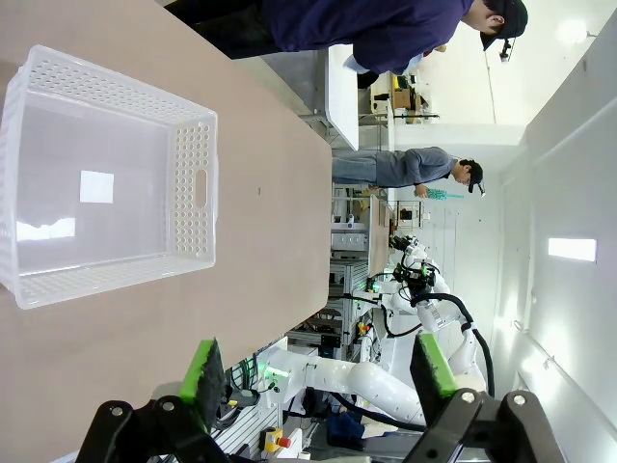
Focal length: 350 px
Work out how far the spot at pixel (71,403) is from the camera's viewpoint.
30.0 cm.
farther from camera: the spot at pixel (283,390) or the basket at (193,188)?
The spot at pixel (283,390).
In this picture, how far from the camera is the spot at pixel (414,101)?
405.3 cm.
